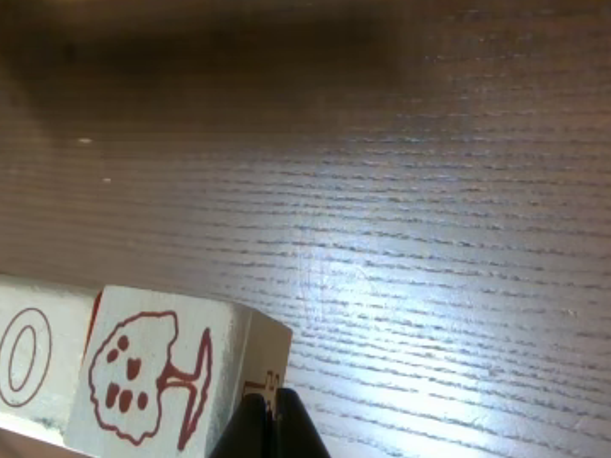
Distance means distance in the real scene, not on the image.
The distance from point (331, 194) to point (417, 101) is 4.1 cm.
The direct distance between point (344, 320) and point (582, 429) works out to 8.4 cm.
Relative to the camera, point (453, 24) sits at a depth of 16.0 cm.
